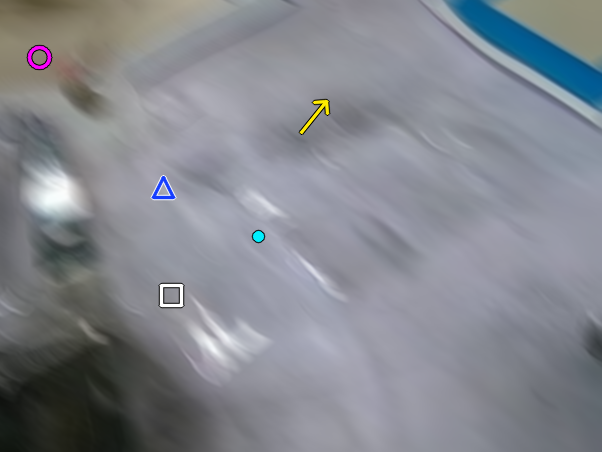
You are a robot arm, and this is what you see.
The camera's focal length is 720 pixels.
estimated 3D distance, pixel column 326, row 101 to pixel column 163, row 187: 38 mm
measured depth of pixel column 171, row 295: 114 mm
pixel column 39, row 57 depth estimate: 180 mm
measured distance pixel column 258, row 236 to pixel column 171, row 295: 18 mm
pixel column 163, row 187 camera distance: 133 mm
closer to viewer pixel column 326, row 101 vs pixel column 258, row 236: Pixel column 258, row 236
